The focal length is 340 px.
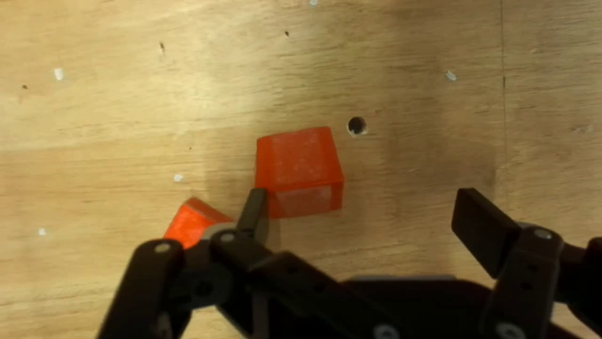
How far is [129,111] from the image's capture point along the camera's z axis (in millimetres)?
186

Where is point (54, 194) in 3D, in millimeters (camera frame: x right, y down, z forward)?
(-137, 13, 192)

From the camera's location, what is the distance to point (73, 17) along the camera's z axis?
17.9 centimetres

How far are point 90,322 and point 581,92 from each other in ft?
0.99

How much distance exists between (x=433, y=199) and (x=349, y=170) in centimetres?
5.0

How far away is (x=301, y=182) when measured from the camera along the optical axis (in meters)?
0.16

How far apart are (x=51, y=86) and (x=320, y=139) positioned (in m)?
0.15

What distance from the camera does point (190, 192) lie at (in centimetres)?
19.2

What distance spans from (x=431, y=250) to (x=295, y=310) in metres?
0.14

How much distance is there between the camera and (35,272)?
0.650 ft

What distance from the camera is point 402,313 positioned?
0.08 m

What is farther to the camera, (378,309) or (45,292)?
(45,292)

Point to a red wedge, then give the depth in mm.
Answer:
[301,165], 162 mm

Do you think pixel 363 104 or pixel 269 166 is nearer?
pixel 269 166

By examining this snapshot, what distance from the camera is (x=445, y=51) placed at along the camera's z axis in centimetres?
18.1

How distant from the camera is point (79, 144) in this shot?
188 millimetres

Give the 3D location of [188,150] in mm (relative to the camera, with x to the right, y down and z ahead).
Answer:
(-62, -12, 189)

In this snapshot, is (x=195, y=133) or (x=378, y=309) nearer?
(x=378, y=309)
